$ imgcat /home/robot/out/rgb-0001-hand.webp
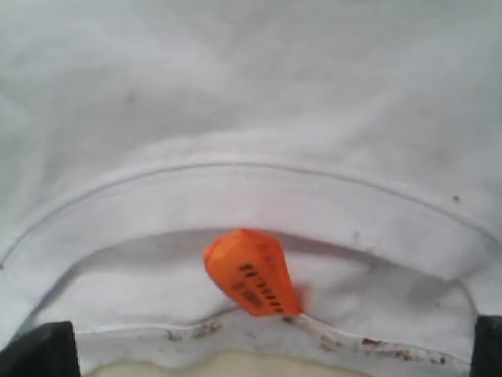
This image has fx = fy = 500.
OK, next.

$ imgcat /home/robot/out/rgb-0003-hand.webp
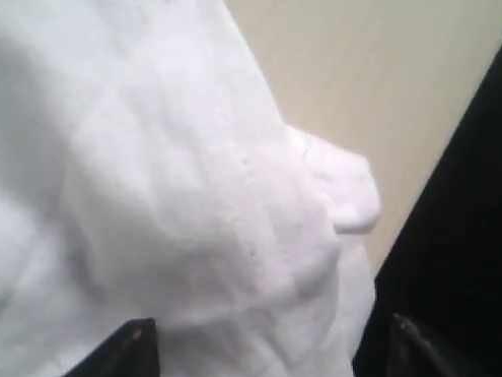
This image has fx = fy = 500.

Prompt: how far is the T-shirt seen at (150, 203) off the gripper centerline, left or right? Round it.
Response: 3 cm left, approximately.

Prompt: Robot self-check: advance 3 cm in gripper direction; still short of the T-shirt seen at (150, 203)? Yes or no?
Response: no

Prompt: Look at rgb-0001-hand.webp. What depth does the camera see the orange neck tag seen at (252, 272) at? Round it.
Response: About 13 cm.

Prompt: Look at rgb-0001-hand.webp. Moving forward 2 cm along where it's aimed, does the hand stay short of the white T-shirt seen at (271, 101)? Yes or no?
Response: yes

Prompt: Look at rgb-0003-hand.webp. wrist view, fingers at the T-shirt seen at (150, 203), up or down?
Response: Looks like up.

